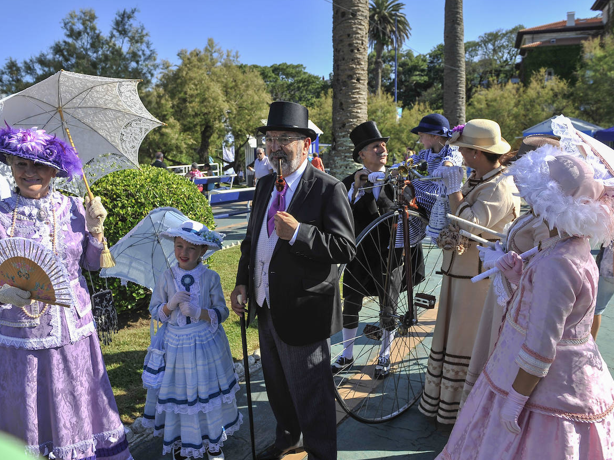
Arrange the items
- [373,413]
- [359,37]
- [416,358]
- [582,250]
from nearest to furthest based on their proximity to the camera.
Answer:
[582,250]
[373,413]
[416,358]
[359,37]

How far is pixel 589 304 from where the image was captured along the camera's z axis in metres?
2.23

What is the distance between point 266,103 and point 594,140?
25687 millimetres

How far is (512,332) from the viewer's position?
244cm

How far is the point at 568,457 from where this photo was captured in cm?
223

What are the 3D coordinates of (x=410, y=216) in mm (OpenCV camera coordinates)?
(872, -116, 4006)

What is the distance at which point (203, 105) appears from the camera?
24644 mm

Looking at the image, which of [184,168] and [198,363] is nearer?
[198,363]

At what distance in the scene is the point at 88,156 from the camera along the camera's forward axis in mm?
3471

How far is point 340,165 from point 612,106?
73.2ft

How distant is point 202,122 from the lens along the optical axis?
25.2 m

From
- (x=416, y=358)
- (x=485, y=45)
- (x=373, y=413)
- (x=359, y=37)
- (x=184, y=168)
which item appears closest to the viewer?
(x=373, y=413)

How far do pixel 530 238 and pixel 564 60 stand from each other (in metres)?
48.7

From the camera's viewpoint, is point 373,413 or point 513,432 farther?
point 373,413

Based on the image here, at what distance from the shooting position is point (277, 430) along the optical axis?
3317mm

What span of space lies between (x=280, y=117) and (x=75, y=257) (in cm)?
153

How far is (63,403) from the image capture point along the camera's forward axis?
2.69 meters

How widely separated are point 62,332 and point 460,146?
2.86 meters

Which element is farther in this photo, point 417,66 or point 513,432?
point 417,66

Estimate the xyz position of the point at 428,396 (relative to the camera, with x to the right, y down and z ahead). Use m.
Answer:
(0.95, 1.30, 3.72)

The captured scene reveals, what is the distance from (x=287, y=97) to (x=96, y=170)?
179 ft

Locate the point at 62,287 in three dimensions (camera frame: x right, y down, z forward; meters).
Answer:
(-1.39, 0.33, 2.62)

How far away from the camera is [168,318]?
10.8 feet
